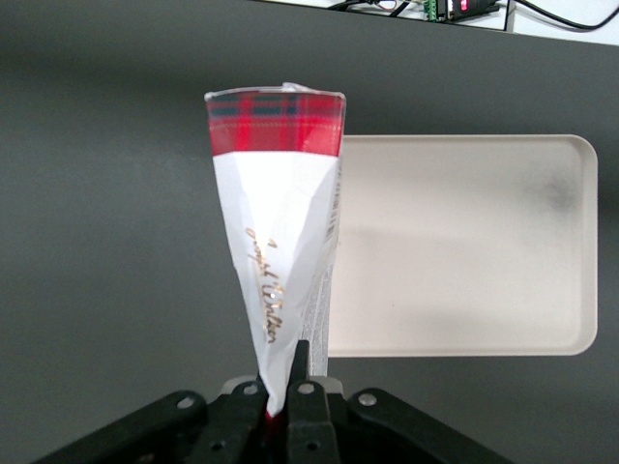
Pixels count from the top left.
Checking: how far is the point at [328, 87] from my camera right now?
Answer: 45.6 cm
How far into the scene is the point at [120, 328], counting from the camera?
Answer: 46.4 cm
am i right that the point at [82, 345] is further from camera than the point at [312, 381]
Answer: yes
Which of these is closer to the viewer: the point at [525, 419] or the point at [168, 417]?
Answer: the point at [168, 417]
